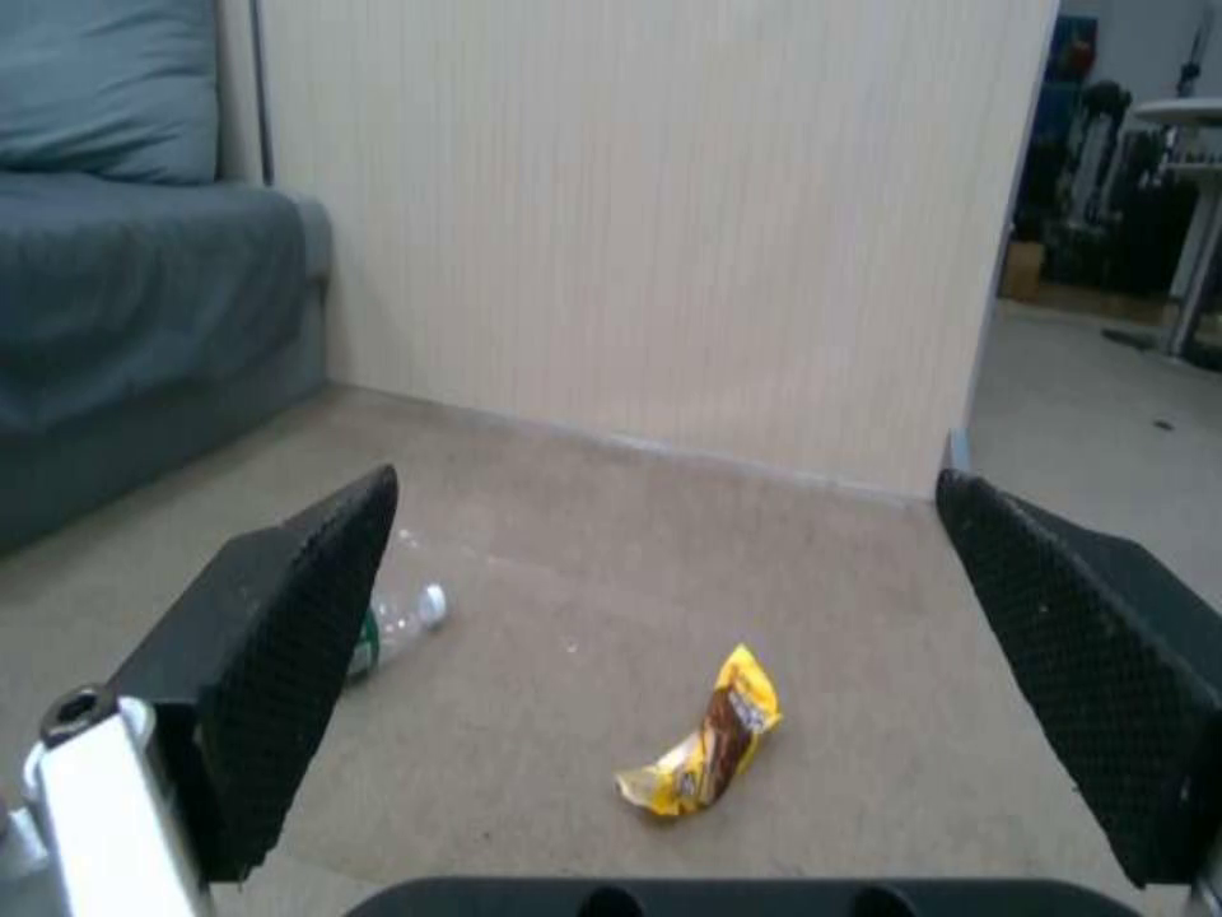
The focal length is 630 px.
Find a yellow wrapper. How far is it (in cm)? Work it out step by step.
Pixel: (707, 752)
Edge pixels: (645, 811), (769, 679)
Apparent size = sqrt((769 - 645)^2 + (811 - 679)^2) = 181 px
Physical size ≈ 16.6 cm
Depth = focal length * physical size / apparent size = 630 * 16.6 / 181 = 57.8 cm
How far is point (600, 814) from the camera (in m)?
0.55
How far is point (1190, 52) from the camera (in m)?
4.95
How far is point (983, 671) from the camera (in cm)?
77.0
